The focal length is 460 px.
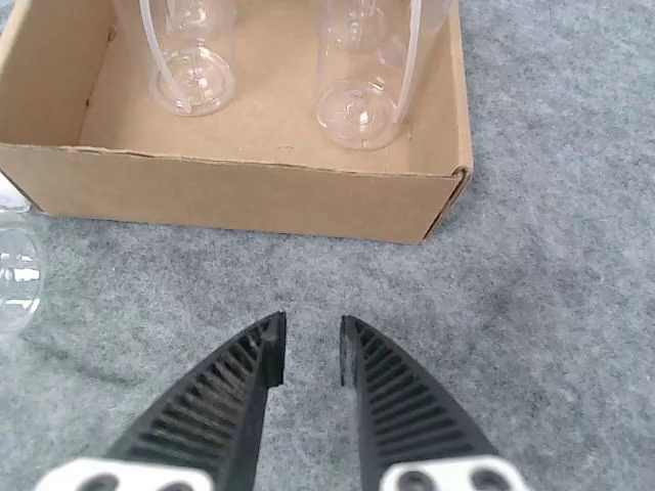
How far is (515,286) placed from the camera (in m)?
0.216

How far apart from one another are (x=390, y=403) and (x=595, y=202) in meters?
0.195

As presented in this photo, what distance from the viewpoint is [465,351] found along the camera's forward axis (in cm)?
20.3

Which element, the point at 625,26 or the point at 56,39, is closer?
the point at 56,39

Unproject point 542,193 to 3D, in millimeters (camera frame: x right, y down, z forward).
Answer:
(112, -25, 238)

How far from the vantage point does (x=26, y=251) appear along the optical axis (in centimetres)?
20.1

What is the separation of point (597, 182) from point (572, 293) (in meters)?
0.066

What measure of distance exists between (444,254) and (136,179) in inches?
5.47

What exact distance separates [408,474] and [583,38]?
30.2 centimetres

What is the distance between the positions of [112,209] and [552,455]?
0.211 m

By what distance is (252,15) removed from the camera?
0.920ft

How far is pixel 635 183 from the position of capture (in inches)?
9.62

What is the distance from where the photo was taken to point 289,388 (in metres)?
0.192

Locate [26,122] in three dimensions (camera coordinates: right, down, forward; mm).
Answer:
(-121, -49, 190)

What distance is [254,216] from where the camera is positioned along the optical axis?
8.03 inches

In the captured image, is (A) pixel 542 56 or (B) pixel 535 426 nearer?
(B) pixel 535 426

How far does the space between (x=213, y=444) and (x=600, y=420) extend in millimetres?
177

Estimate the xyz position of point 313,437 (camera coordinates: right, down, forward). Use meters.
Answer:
(-0.004, 0.078, 0.186)

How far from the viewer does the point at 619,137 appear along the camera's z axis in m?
0.257

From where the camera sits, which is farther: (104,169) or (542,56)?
(542,56)

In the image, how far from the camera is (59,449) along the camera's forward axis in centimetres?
17.5
